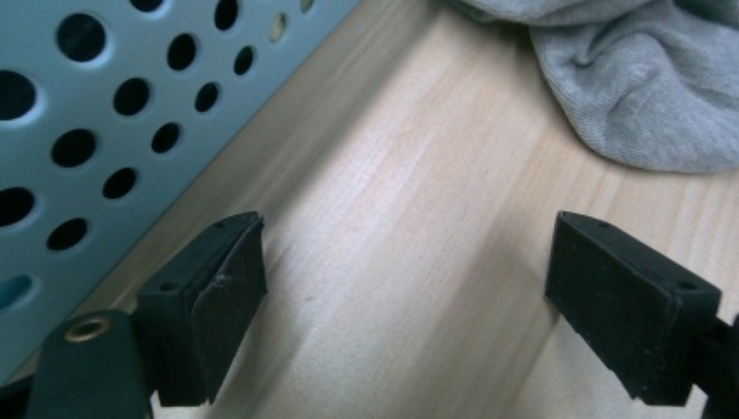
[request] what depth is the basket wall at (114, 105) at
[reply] 79 mm.
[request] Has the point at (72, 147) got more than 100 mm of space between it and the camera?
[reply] nope
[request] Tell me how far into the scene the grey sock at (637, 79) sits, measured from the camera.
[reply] The grey sock at (637, 79) sits about 111 mm away.
